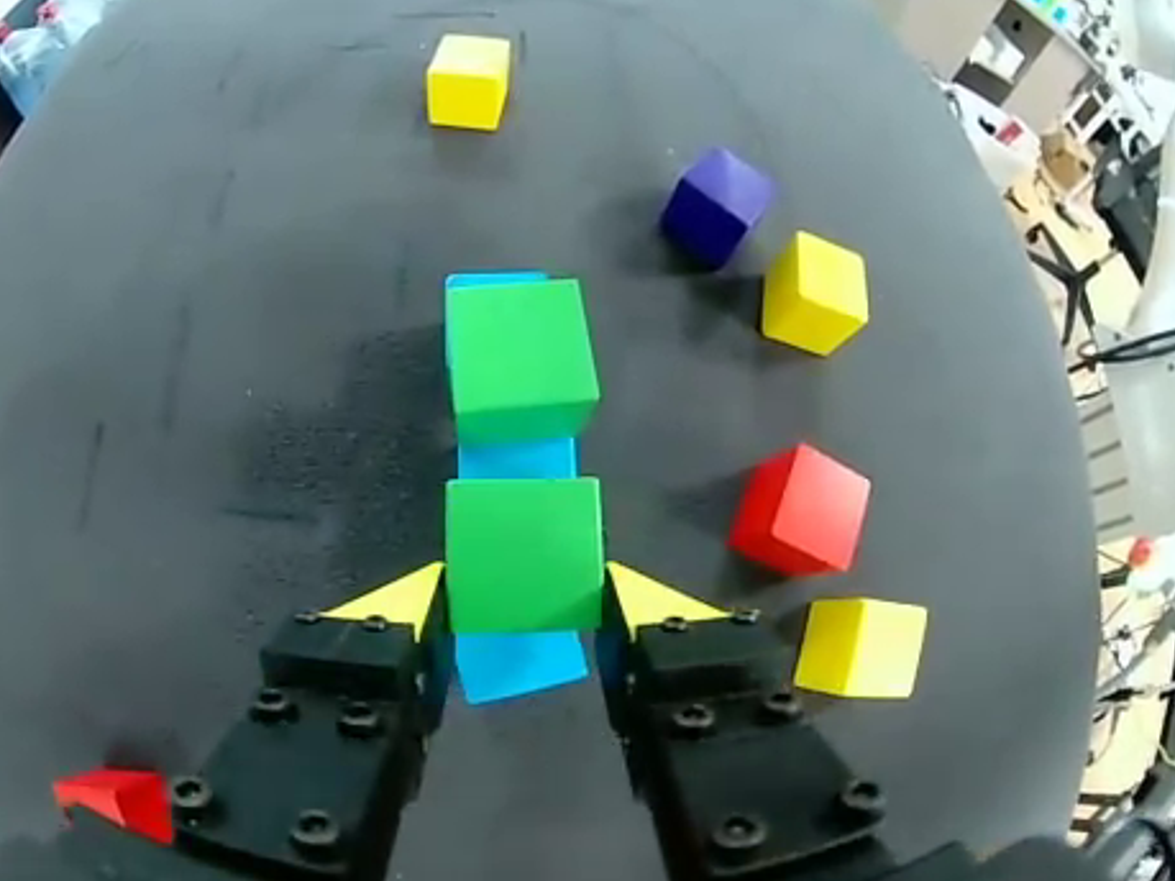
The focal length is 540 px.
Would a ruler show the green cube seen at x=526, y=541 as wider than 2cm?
Yes
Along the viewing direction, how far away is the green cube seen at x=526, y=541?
Roughly 9.9cm from the viewpoint.
